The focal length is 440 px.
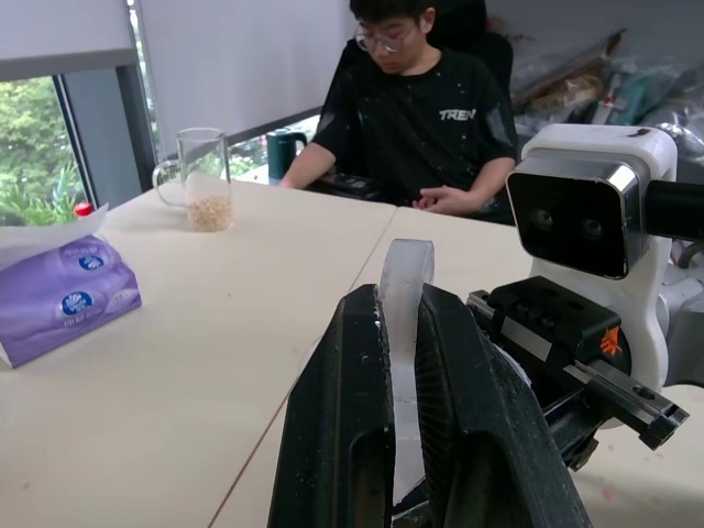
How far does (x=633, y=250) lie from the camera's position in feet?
0.453

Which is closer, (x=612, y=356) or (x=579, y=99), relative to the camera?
(x=612, y=356)

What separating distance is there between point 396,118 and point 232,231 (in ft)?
2.093

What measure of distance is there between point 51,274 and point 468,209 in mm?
841

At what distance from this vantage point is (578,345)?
0.134 metres

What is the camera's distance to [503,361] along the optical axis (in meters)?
0.073

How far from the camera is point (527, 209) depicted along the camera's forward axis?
6.30 inches

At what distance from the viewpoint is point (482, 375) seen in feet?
0.217

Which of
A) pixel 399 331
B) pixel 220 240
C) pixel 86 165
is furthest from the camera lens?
pixel 86 165

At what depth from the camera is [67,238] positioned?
1.233ft

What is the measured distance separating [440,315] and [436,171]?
3.324 feet

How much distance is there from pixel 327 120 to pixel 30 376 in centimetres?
93.1

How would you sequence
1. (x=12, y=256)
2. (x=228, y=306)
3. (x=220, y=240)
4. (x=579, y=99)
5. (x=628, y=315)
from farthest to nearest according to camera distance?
(x=579, y=99) → (x=220, y=240) → (x=228, y=306) → (x=12, y=256) → (x=628, y=315)

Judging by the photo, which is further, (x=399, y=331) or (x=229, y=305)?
(x=229, y=305)

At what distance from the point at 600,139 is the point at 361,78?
1.057m

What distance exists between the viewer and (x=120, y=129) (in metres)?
0.901

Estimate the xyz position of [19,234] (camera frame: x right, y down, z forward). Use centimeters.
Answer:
(-26.6, -2.6, 34.1)

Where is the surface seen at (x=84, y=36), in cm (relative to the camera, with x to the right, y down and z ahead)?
(-48.1, -41.4, 76.5)

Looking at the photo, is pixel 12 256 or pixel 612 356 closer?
pixel 612 356

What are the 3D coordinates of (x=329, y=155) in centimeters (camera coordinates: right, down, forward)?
(-5.7, -27.7, 107.9)

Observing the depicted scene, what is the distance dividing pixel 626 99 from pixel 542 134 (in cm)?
150.7

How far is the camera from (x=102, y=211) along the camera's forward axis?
389 millimetres

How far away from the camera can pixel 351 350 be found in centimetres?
7.1
